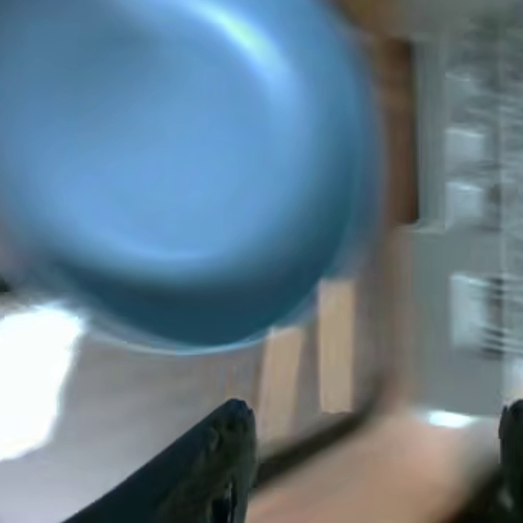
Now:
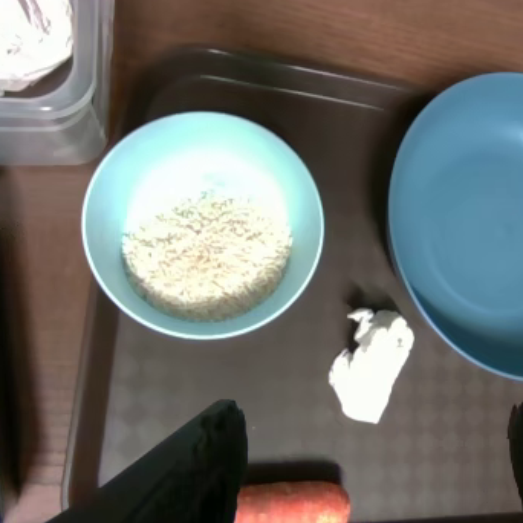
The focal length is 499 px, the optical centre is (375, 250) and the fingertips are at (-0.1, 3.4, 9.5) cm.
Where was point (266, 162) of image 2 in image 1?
out of view
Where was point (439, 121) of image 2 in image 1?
out of view
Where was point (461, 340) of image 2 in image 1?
[119, 302]
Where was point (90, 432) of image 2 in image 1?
out of view
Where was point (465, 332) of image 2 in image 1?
[125, 288]
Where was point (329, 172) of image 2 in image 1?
out of view
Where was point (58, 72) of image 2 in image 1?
out of view
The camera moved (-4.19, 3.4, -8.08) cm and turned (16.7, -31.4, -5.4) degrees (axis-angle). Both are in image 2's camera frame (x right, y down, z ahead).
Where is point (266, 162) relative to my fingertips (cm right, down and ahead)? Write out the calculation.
Match in image 1: out of view, so can't triangulate
Estimated depth: about 28.9 cm
Right of the camera = (x - centre x) * depth / focal length = (266 - 375) * 28.9 / 499 = -6.3 cm
Down from the camera = (y - centre y) * depth / focal length = (162 - 250) * 28.9 / 499 = -5.1 cm
Offset = (right, down, depth) - fingertips = (-6.3, -5.1, 28.9) - (-0.1, 3.4, 9.5) = (-6.2, -8.5, 19.4) cm
Between the fingers? no
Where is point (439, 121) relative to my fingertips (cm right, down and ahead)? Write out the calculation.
Match in image 1: out of view, so can't triangulate
Estimated depth: about 33.0 cm
Right of the camera = (x - centre x) * depth / focal length = (439 - 375) * 33.0 / 499 = 4.2 cm
Down from the camera = (y - centre y) * depth / focal length = (121 - 250) * 33.0 / 499 = -8.5 cm
Offset = (right, down, depth) - fingertips = (4.2, -8.5, 33.0) - (-0.1, 3.4, 9.5) = (4.3, -11.9, 23.5) cm
Between the fingers? no
